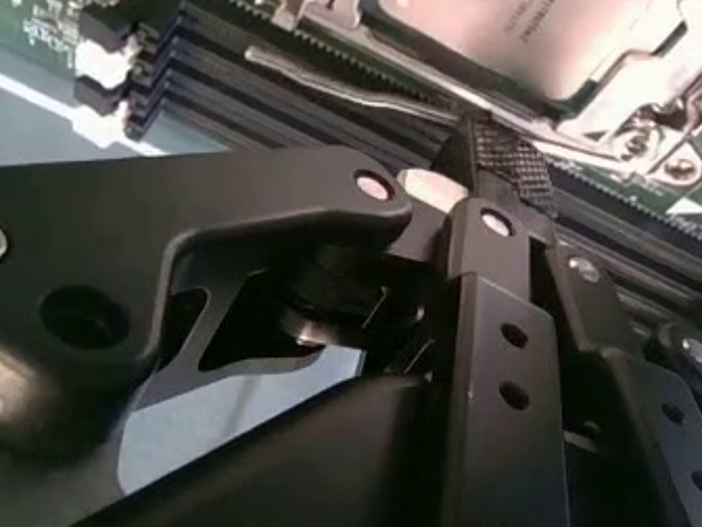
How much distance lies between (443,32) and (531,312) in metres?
0.059

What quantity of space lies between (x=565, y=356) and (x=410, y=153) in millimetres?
78

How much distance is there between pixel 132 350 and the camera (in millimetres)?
73

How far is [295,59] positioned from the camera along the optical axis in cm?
16.2

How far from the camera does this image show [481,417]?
0.078m

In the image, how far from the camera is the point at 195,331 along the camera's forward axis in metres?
0.099

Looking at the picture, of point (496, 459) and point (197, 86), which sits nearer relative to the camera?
point (496, 459)

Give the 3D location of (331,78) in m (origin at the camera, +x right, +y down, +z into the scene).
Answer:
(-0.004, -0.037, 0.167)

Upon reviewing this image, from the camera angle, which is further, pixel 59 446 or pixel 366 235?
pixel 366 235

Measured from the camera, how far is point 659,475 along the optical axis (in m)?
0.080

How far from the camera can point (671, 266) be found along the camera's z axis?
17.2 centimetres

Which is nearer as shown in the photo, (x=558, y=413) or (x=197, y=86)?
(x=558, y=413)

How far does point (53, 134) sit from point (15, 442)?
13.1 centimetres

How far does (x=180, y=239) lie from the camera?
8.7 cm

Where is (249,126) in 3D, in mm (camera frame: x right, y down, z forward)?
(-21, -30, 181)

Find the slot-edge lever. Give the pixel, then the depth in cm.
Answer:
[358,93], 16.6 cm

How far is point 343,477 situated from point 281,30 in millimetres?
109

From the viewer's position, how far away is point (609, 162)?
0.513ft
